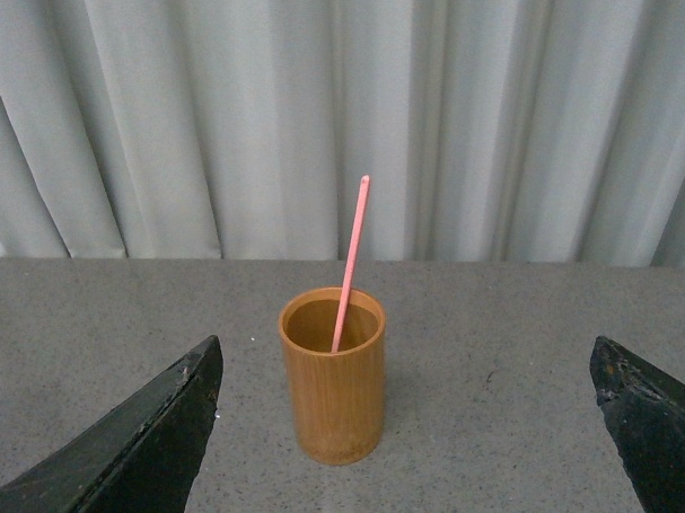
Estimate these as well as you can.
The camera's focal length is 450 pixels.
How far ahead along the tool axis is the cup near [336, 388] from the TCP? 15.8 cm.
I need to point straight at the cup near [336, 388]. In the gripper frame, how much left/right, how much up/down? Left 2.6 cm, down 18.5 cm.
